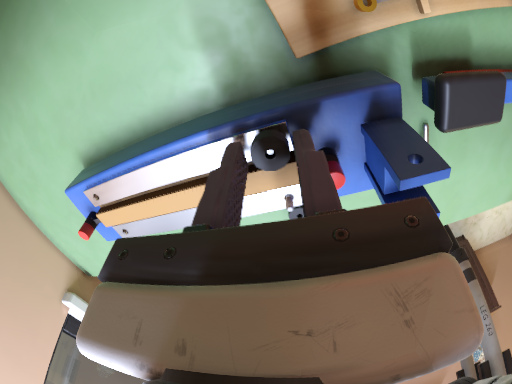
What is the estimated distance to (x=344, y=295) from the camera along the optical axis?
0.045m

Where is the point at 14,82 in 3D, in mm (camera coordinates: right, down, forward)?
(-309, -140, 163)

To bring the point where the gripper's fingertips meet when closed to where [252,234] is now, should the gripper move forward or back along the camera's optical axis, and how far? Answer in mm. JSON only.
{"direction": "back", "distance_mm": 84}

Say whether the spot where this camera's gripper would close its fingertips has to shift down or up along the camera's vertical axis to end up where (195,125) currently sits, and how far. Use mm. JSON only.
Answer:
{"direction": "up", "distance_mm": 26}

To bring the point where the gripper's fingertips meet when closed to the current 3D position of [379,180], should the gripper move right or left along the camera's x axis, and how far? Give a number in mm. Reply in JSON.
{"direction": "right", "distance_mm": 73}

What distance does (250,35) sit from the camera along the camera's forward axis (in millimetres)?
157

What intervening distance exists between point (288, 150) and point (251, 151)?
22 mm

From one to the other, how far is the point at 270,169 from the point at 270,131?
0.080 ft

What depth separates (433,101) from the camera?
0.436ft

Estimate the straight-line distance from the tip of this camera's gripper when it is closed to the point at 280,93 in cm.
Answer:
5.5

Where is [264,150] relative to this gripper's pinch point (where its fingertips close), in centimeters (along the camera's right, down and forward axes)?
(-0.3, 0.3, -0.9)

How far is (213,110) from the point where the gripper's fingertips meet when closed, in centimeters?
8.2

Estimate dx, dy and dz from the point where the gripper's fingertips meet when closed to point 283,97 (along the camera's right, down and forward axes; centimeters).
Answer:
(1.1, -4.1, 1.2)

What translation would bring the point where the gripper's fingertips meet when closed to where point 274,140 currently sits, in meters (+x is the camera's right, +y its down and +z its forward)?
(0.002, -0.003, -0.014)

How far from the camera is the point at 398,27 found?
5.40 inches

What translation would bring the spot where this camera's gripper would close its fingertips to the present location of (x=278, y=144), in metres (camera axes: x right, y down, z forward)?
(0.005, -0.001, -0.012)

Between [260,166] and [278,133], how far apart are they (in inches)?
0.93

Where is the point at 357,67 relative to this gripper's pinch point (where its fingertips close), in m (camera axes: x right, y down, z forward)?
(0.076, -0.077, 0.016)

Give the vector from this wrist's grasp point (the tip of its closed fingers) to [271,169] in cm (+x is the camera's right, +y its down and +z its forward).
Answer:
(0.1, 1.3, -0.1)

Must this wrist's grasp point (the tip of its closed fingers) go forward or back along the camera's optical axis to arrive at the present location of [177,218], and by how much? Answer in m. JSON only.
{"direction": "forward", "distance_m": 0.060}
